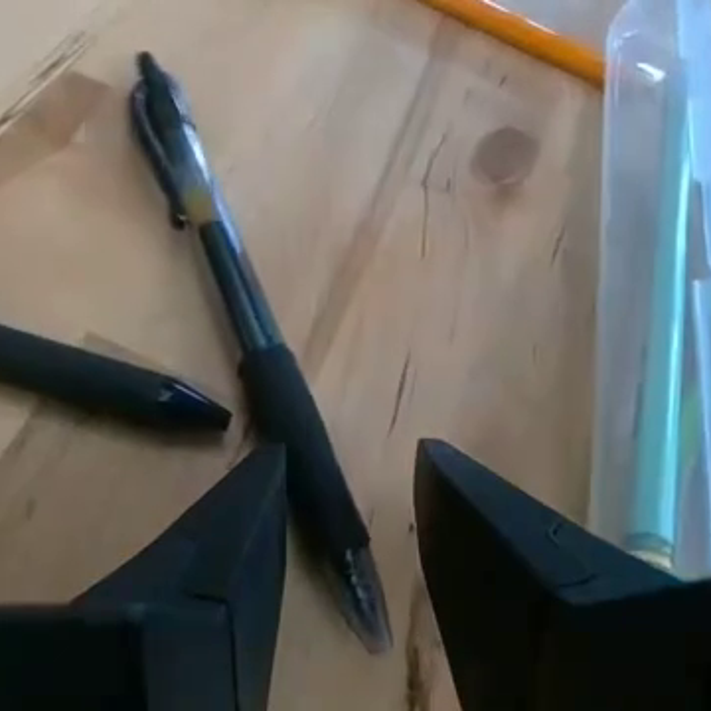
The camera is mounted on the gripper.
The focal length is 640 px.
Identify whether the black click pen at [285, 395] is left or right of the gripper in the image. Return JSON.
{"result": "left"}
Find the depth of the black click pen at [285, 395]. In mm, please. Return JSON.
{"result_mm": 119}
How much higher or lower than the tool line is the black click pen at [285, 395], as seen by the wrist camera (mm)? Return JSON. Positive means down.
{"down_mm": -7}
